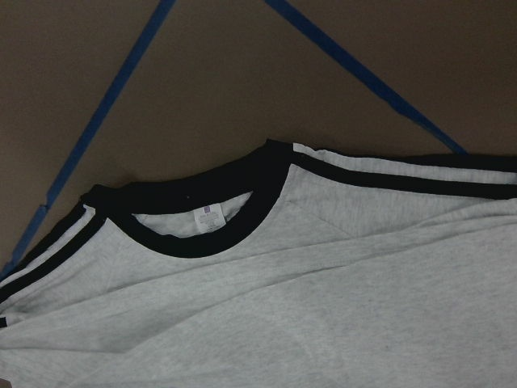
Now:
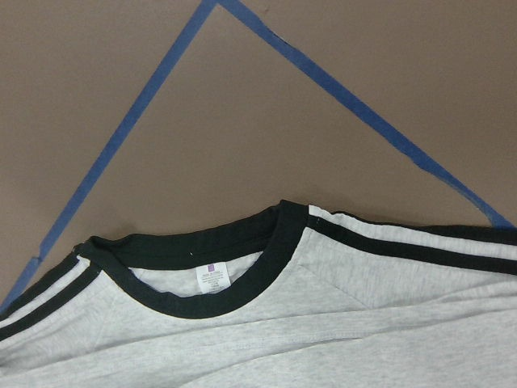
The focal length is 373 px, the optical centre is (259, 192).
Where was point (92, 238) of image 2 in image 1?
[96, 186]
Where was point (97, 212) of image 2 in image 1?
[99, 164]
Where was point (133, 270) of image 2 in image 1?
[136, 216]
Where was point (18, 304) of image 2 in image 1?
[34, 255]
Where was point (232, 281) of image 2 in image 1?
[227, 220]
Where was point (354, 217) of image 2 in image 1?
[335, 152]
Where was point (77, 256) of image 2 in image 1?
[84, 205]
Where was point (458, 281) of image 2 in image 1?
[434, 207]
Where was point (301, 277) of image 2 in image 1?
[290, 212]
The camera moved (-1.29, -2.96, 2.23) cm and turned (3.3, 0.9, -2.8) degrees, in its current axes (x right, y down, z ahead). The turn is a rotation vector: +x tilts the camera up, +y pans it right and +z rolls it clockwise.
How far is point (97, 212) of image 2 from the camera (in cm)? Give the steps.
Match in image 1: (99, 164)
Lens distortion: small
Corrected for the turn = (99, 164) rotated by (-3.3, -0.9, 2.8) degrees = (94, 177)
Disparity in y = 177 - 212 = -35 px
Pixels from centre = 177 - 192 = -15 px
Depth = (focal length × move down - pixels from centre × move ahead) / disparity = (373 × (-2.96) - (-15) × 2.23) / (-35) = (-1104.08 - (-33.45)) / (-35) = -1070.63 / (-35) = 30.6 cm
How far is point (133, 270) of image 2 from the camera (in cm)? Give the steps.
Match in image 1: (136, 216)
Lens distortion: small
Corrected for the turn = (136, 216) rotated by (-3.3, -0.9, 2.8) degrees = (127, 232)
Disparity in y = 232 - 270 = -38 px
Pixels from centre = 232 - 192 = 40 px
Depth = (focal length × move down - pixels from centre × move ahead) / disparity = (373 × (-2.96) - 40 × 2.23) / (-38) = (-1104.08 - 89.2) / (-38) = -1193.28 / (-38) = 31.4 cm
